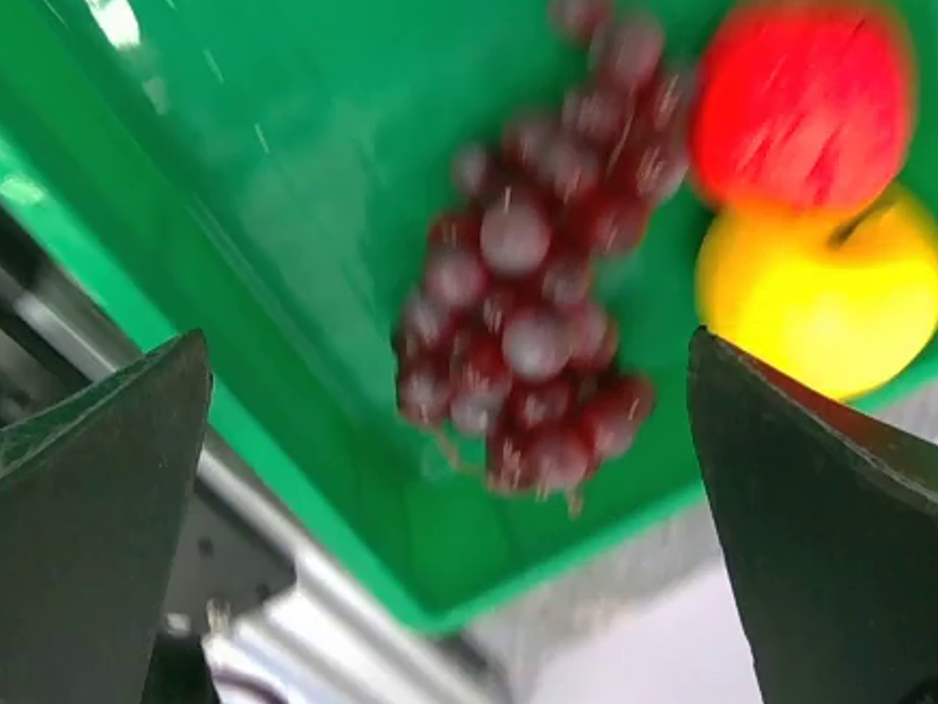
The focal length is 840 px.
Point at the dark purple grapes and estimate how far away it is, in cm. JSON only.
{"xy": [534, 289], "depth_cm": 24.5}
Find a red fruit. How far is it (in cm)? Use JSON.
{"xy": [803, 95], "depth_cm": 23.3}
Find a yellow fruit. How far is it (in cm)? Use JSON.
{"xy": [820, 289], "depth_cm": 26.4}
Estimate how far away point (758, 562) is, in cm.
11.4
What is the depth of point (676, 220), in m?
0.316
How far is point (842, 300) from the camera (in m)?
0.264
